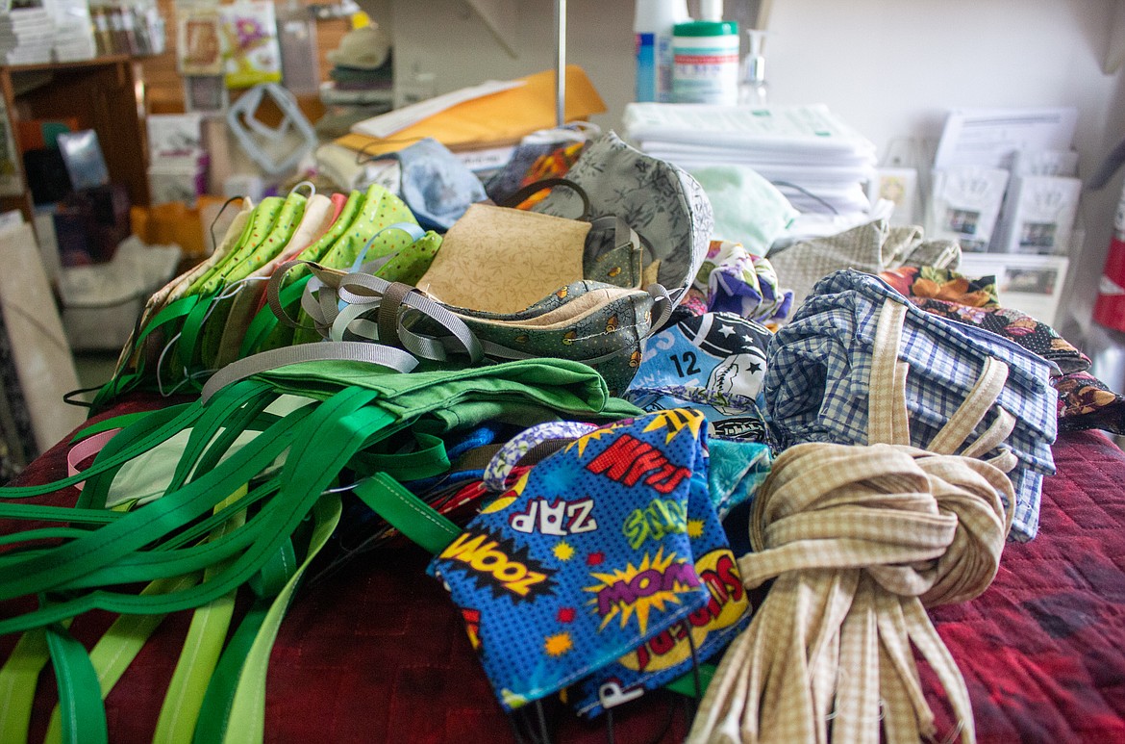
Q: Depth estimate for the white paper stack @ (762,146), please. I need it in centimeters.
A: 107.2 cm
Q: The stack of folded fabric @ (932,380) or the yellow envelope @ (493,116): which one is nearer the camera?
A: The stack of folded fabric
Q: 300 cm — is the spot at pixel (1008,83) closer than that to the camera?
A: Yes
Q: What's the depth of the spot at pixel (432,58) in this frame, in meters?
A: 1.680 m
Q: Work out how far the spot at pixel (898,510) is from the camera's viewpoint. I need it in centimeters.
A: 52.8 cm
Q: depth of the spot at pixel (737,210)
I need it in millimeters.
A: 987 mm
